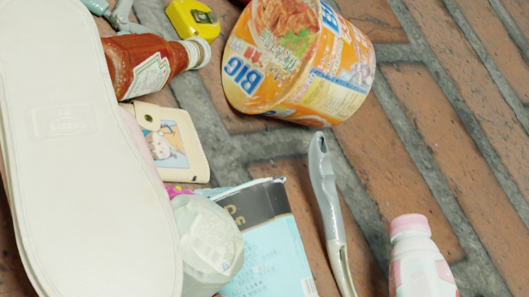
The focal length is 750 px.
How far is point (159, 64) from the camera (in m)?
0.697
